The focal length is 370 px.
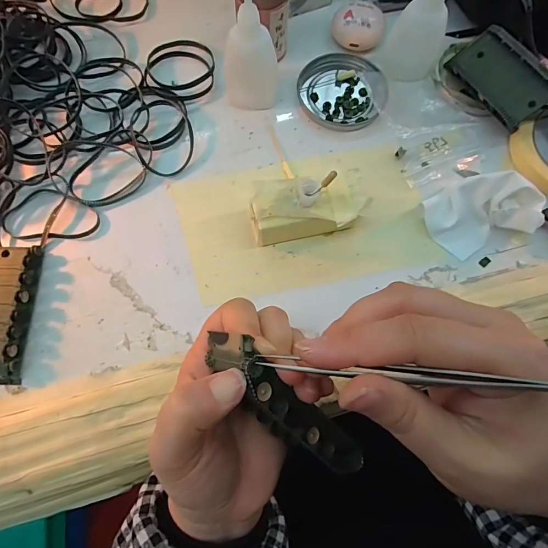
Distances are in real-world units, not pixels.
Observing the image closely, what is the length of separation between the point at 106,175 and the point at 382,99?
0.813 ft

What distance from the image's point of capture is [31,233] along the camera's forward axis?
11.31 inches

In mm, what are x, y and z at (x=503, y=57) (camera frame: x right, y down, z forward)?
(192, -182, 308)

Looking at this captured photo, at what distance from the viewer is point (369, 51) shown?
34.1cm

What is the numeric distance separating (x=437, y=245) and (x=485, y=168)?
92mm

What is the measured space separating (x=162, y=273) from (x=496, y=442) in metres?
0.23

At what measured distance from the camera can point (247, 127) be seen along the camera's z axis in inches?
12.72

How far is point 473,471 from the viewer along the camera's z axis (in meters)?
0.14

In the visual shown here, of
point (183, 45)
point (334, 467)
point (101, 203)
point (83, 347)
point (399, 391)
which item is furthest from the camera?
point (183, 45)

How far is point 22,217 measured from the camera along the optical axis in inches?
11.52

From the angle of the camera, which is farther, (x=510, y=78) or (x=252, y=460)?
(x=510, y=78)

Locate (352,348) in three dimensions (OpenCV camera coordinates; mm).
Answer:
(29, 28, 136)

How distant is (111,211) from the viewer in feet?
0.96

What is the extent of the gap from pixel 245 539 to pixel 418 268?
216 millimetres

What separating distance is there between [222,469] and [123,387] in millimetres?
110

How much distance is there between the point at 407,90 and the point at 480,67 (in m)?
0.06

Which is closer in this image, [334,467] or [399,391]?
[399,391]

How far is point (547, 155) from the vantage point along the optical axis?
0.32 metres

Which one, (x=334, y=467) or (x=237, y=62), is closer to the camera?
(x=334, y=467)

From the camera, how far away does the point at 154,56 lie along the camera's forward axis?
33.3cm

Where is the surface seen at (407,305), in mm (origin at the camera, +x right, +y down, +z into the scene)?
(54, 13, 148)

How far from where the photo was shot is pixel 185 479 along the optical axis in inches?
6.36

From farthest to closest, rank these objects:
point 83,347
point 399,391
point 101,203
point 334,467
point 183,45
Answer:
point 183,45, point 101,203, point 83,347, point 334,467, point 399,391
